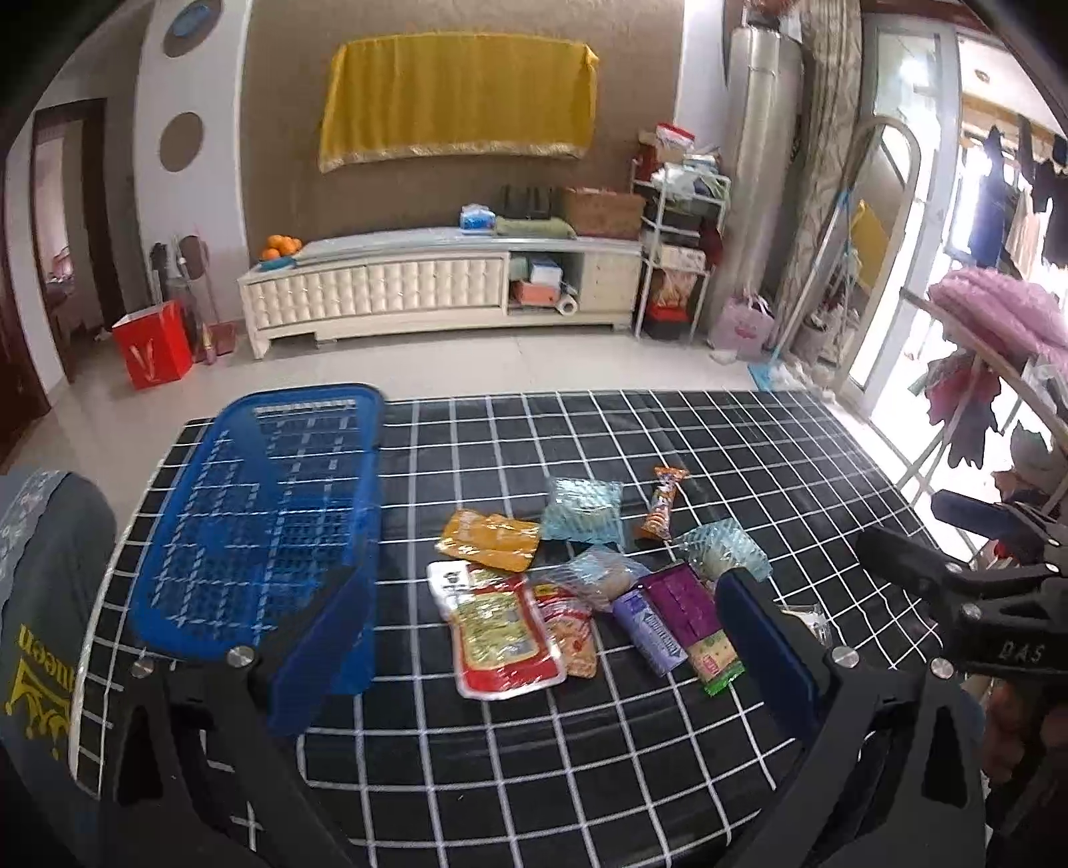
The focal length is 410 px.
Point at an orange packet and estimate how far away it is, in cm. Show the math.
Location: (494, 541)
Edge pixels: (444, 528), (535, 550)
Size in the image = sqrt((535 - 444)^2 + (550 - 528)^2) = 94 px
Actual size ≈ 9.0 cm
Distance = focal length * actual size / size in the image = 410 * 9.0 / 94 = 39.3 cm
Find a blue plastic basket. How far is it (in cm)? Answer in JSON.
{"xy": [276, 499], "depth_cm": 37.5}
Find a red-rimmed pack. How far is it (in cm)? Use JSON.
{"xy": [506, 655], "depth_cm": 28.5}
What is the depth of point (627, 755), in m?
0.234
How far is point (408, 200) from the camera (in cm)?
150.5
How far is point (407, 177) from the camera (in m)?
1.430
